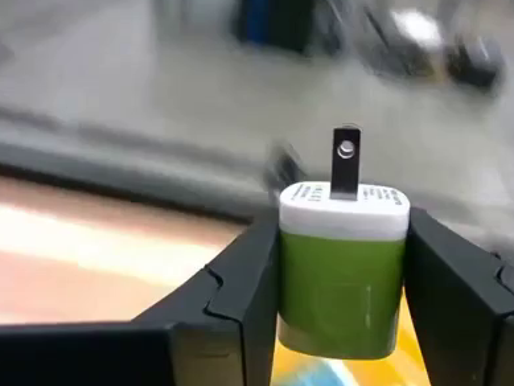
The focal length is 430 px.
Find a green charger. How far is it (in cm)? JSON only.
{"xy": [344, 217], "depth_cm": 8.8}
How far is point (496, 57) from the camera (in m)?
3.000
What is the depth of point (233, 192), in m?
0.311
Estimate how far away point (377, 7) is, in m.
3.200
